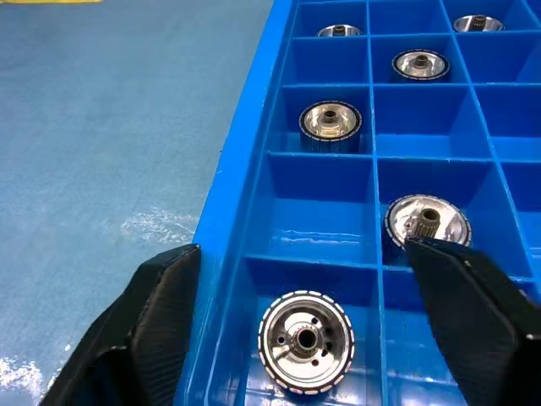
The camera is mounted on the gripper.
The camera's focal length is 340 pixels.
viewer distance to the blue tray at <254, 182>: 14.1 centimetres
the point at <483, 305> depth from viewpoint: 6.7 centimetres
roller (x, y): <305, 341>
